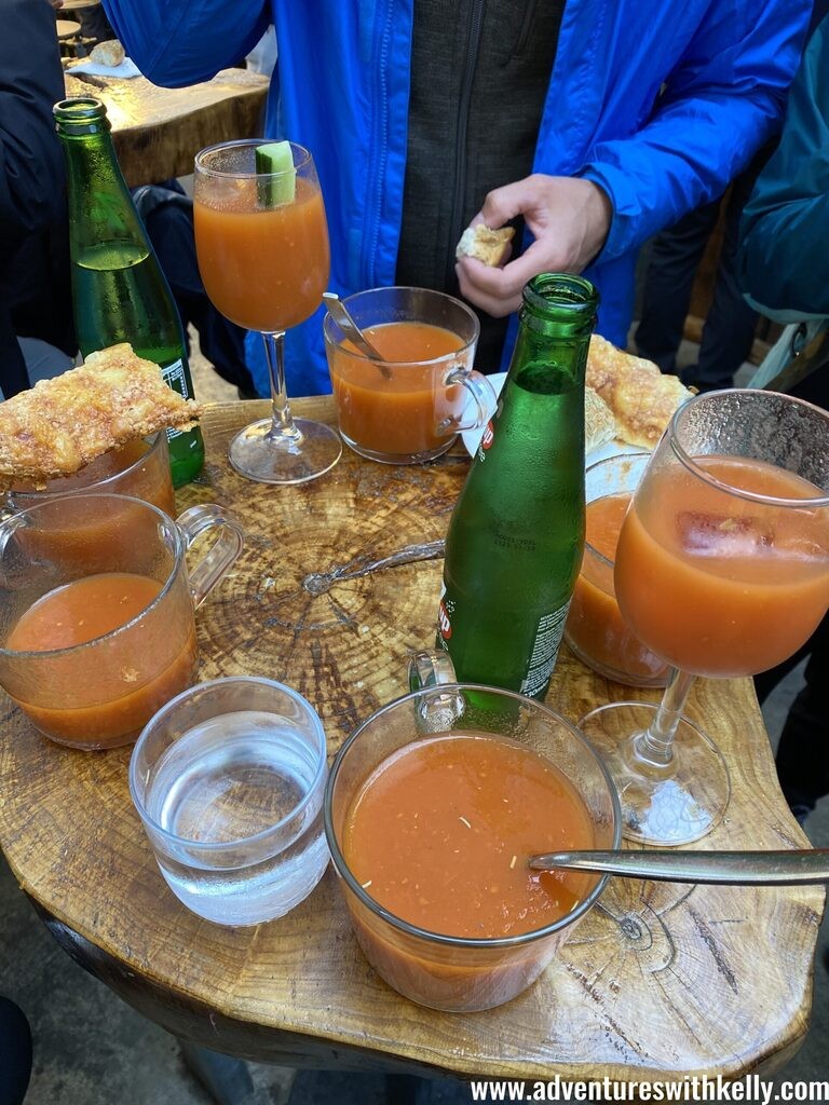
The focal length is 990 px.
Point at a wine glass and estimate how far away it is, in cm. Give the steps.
Location: (267, 287)
Edge pixels: (246, 141), (289, 483)
Size in pixels = √((289 − 246)² + (483 − 141)²) = 345 px
True size ≈ 16.2 cm
Distance = focal length × true size ÷ size in pixels = 990 × 16.2 ÷ 345 = 46.5 cm
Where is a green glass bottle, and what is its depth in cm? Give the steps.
Location: (524, 502)
Edge pixels: (491, 684), (564, 276)
Size in pixels = √((564 − 491)² + (684 − 276)²) = 414 px
True size ≈ 15.5 cm
Distance = focal length × true size ÷ size in pixels = 990 × 15.5 ÷ 414 = 37.1 cm
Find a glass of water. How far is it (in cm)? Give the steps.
Location: (235, 797)
Edge pixels: (222, 679), (246, 924)
Size in pixels = √((246 − 222)² + (924 − 679)²) = 246 px
True size ≈ 8.9 cm
Distance = focal length × true size ÷ size in pixels = 990 × 8.9 ÷ 246 = 35.8 cm
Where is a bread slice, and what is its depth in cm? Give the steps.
Location: (634, 393)
Edge pixels: (590, 338), (665, 427)
Size in pixels = √((665 − 590)² + (427 − 338)²) = 116 px
True size ≈ 6.3 cm
Distance = focal length × true size ÷ size in pixels = 990 × 6.3 ÷ 116 = 53.8 cm
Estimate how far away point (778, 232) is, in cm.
56.2
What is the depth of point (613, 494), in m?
0.437
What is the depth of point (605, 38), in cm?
53.8
